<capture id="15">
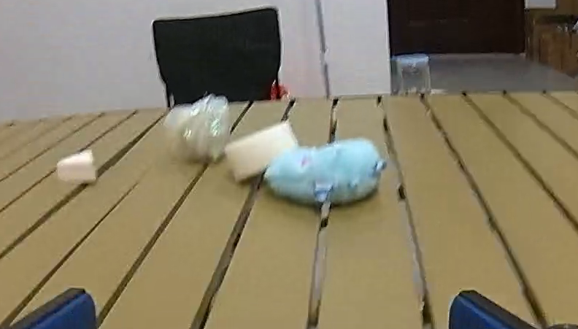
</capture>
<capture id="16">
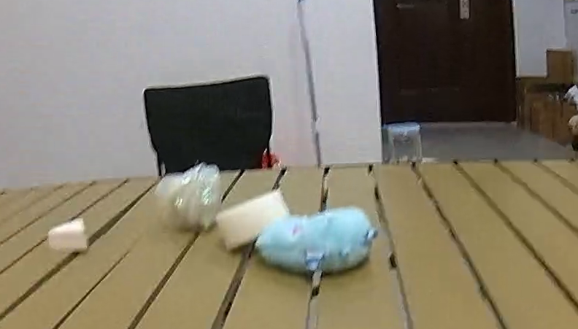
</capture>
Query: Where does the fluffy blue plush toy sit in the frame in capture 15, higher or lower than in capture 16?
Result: higher
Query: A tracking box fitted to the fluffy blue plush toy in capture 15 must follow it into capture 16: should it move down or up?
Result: down
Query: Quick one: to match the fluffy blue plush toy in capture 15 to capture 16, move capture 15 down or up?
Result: down
